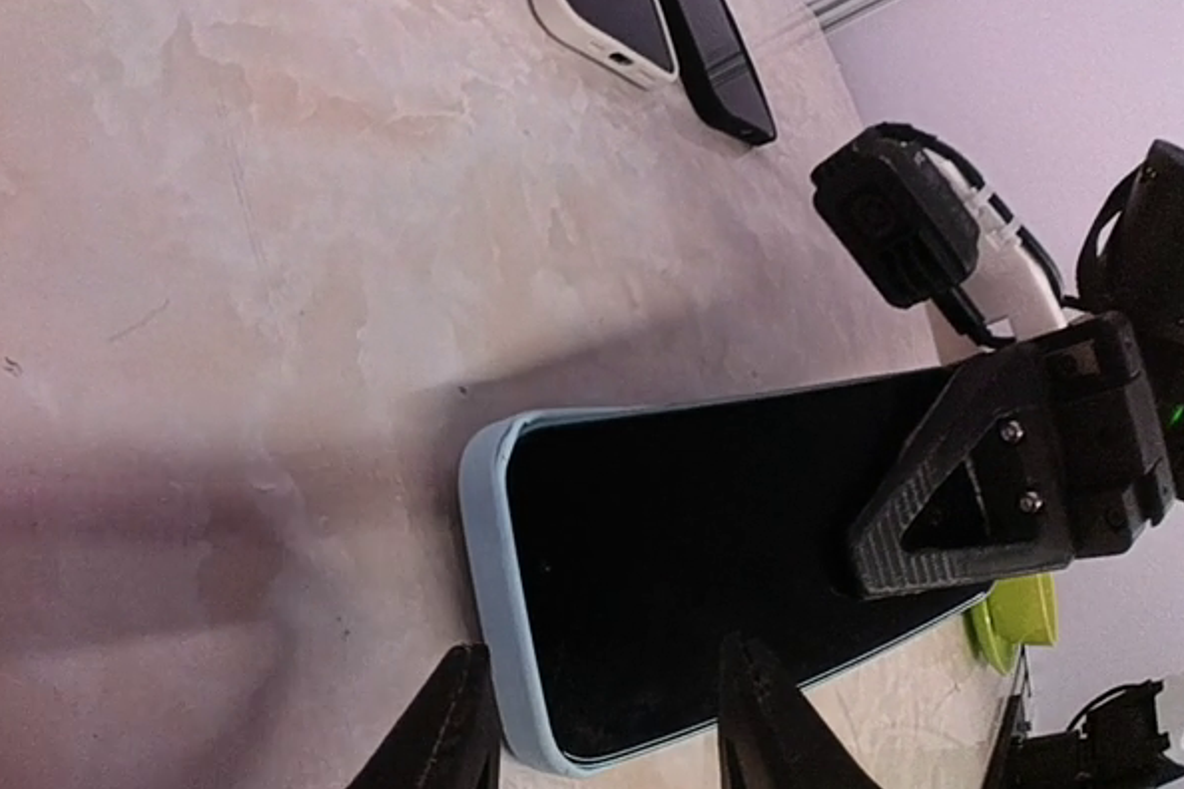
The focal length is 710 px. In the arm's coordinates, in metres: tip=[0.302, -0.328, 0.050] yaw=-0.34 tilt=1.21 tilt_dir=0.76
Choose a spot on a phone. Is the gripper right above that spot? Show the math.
Phone: pixel (718, 72)
Where the gripper would land: (434, 674)
Gap right in the picture: about 0.116 m
Gap up in the picture: about 0.255 m
Picture right, in the arm's axes = (cos(yaw), sin(yaw)) = (cos(-0.34), sin(-0.34)) = (0.943, -0.333)
Picture up, in the arm's axes = (-sin(yaw), cos(yaw)) = (0.333, 0.943)
Move = gap right * picture right + gap up * picture up = 0.116 * (0.943, -0.333) + 0.255 * (0.333, 0.943) = (0.194, 0.202) m
Goal = tip + move = (0.302, -0.328) + (0.194, 0.202) = (0.496, -0.126) m
Distance to move = sqrt(0.194^2 + 0.202^2) = 0.280 m
Lined up (within 0.02 m)? 0.280 >= 0.02, so no
